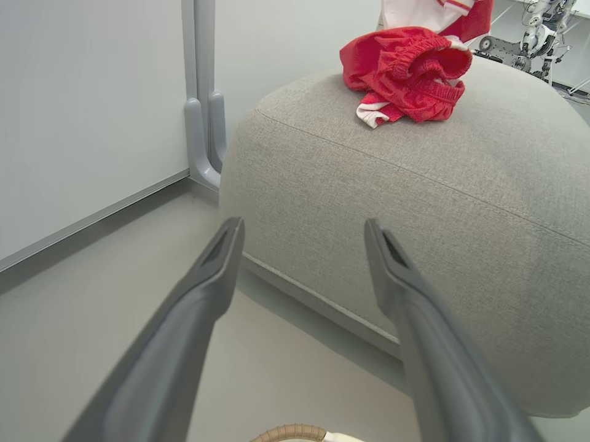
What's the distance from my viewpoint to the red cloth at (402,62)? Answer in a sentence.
The estimated depth of the red cloth at (402,62) from the camera is 31.5 cm.
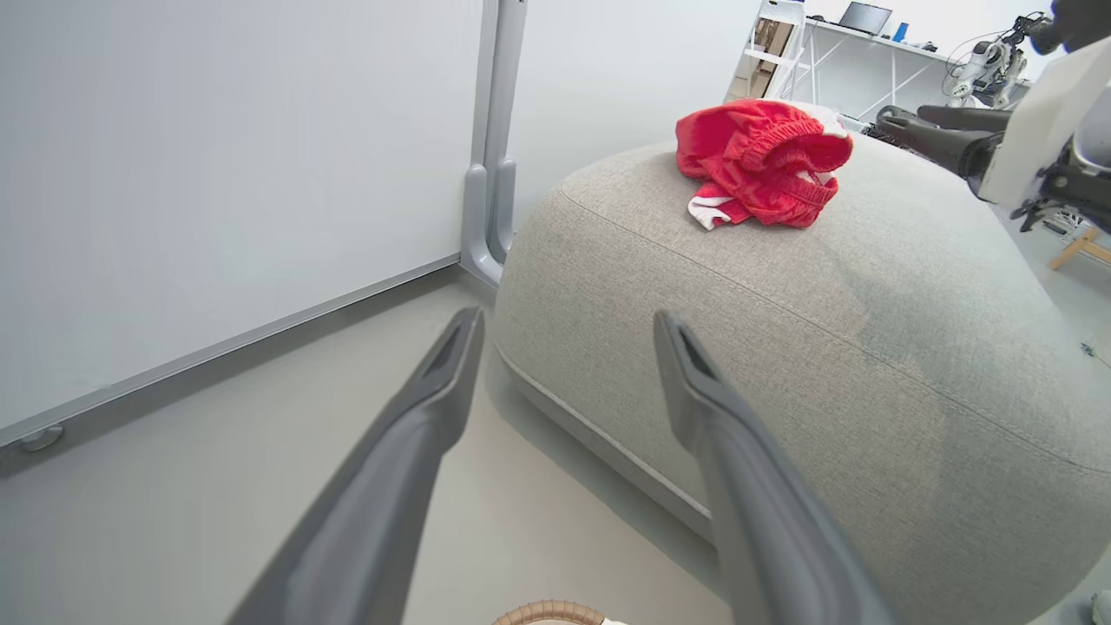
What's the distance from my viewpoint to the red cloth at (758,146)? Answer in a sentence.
The estimated depth of the red cloth at (758,146) from the camera is 34.6 cm.
